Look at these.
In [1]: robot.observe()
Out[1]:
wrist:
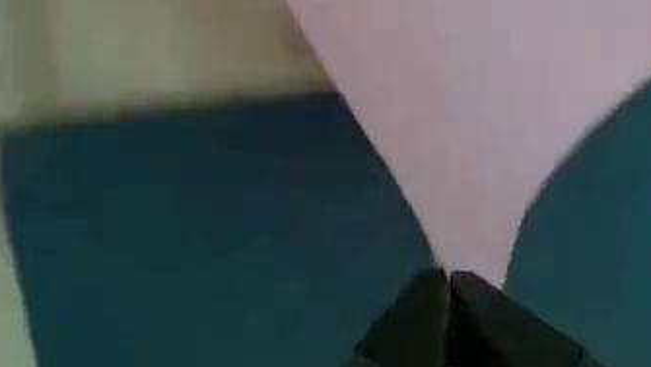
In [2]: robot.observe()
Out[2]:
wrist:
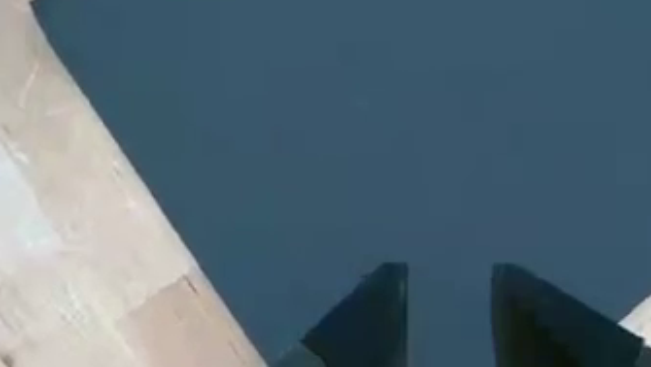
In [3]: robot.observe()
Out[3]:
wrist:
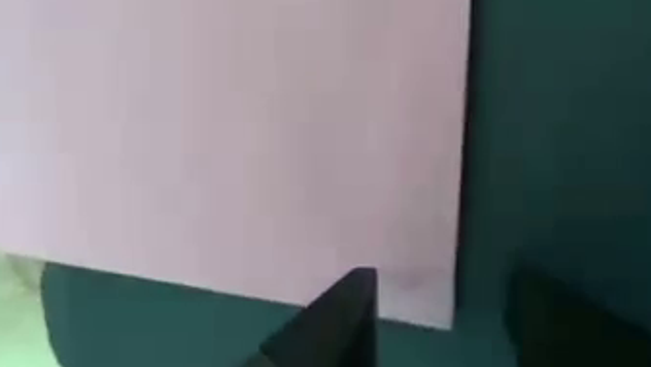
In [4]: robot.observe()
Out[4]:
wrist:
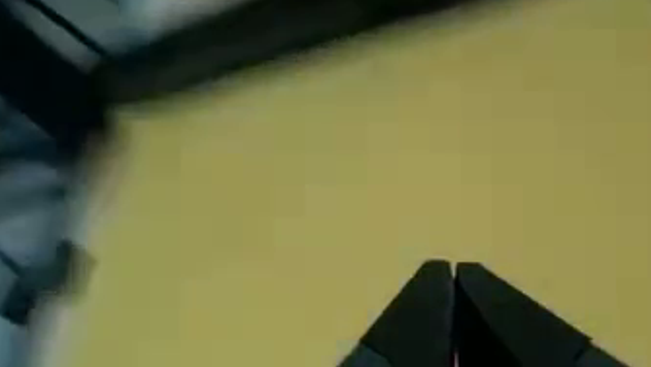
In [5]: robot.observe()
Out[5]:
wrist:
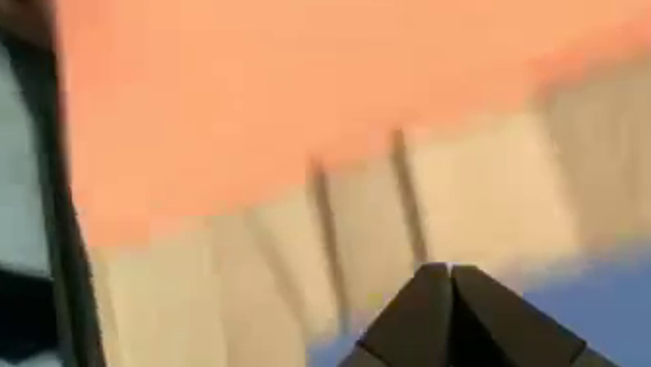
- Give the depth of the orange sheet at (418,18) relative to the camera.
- 24.3 cm.
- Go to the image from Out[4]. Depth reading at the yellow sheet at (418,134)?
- 28.7 cm.
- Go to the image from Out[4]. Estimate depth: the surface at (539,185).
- 24.4 cm.
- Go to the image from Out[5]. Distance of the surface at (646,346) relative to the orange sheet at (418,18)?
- 14.3 cm.
